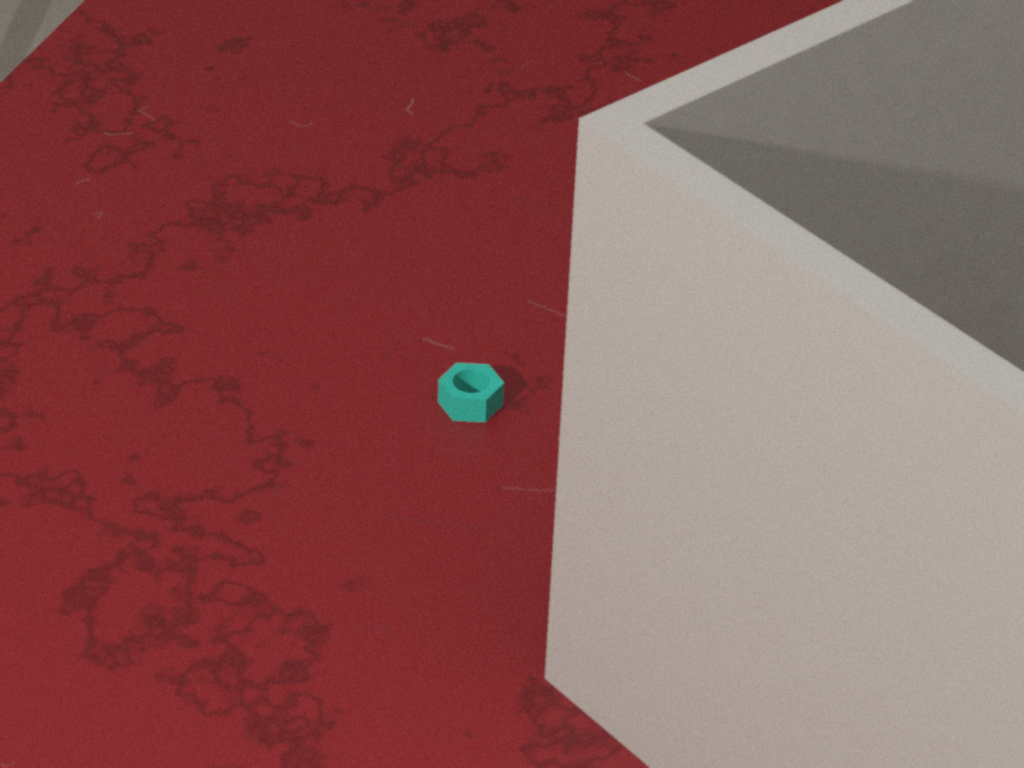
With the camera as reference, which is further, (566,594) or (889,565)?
(566,594)

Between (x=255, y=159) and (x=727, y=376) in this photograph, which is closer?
(x=727, y=376)

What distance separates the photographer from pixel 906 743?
61.0 cm

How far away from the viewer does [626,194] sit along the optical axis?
2.006ft

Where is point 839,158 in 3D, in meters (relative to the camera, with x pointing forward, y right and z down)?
(0.671, 0.078, -0.054)

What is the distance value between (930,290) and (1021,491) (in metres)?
0.187

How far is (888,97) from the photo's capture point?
672 millimetres

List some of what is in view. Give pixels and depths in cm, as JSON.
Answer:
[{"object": "nut", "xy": [470, 392], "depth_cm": 80.9}]

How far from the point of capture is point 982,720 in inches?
23.09

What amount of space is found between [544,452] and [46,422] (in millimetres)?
140

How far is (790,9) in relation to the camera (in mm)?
982

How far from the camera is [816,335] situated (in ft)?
1.901

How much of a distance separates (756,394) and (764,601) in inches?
2.13

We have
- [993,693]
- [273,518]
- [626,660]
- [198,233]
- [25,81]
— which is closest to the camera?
[993,693]

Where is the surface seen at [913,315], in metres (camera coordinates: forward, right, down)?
(0.563, 0.080, -0.014)

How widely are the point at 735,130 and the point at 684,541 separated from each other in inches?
3.71

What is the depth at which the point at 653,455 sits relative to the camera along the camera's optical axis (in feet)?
2.108

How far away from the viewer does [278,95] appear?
0.927 metres
